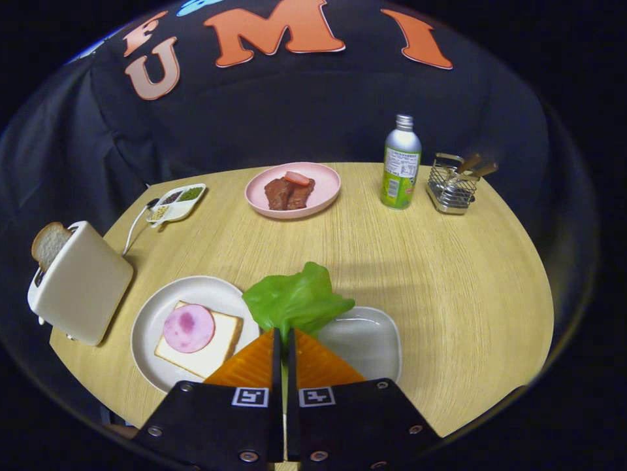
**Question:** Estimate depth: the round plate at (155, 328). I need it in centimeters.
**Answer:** 21.9 cm

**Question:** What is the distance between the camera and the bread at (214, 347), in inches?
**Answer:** 7.7 in

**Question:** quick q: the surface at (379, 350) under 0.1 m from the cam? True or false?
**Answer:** false

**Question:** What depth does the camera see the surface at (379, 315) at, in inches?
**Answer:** 8.8 in

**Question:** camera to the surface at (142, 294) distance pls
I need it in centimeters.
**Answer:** 28.4 cm

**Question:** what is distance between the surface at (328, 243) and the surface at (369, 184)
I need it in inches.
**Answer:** 8.4 in

